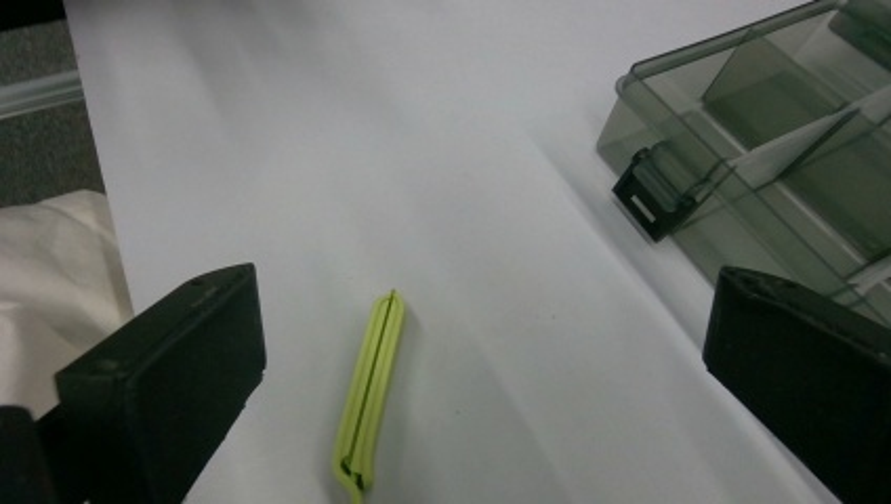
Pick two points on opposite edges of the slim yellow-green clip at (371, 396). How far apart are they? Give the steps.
Physical span ≈ 1.0 cm
Endpoints: (350, 392), (385, 399)
Span in pixels = sqrt((385 - 350)^2 + (399 - 392)^2) = 36 px
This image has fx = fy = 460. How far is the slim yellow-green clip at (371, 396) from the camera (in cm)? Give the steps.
Distance from the camera = focal length * physical span / span in pixels = 460 * 1.0 / 36 = 12.8 cm
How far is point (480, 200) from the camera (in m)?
0.18
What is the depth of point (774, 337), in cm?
7.2
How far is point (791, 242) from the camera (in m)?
0.13
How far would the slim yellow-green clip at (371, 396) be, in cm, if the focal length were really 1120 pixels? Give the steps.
Distance from the camera = focal length * physical span / span in pixels = 1120 * 1.0 / 36 = 31.1 cm
